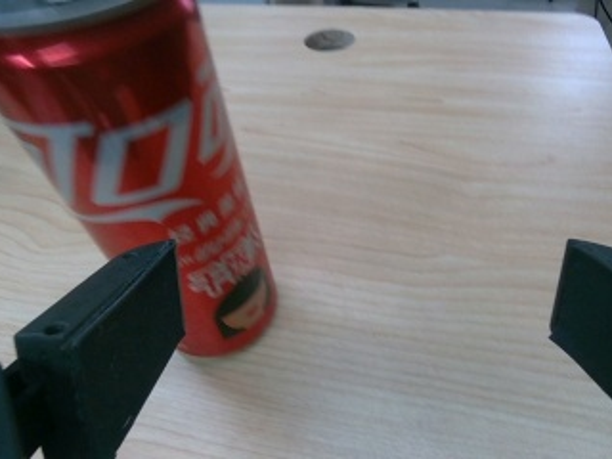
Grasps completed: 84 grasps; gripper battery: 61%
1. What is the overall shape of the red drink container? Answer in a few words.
A tall cylinder
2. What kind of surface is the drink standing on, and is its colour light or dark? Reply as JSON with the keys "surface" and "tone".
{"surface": "wood-grain tabletop", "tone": "light"}
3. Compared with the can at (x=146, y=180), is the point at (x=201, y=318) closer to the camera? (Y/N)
N
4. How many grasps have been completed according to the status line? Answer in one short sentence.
84 grasps have been completed.
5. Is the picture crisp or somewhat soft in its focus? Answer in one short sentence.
The picture is somewhat soft and blurry.
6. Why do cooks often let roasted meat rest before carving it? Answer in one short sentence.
Resting helps the meat hold on to its juices when it is cut.
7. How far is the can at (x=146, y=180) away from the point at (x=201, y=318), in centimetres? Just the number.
6.9
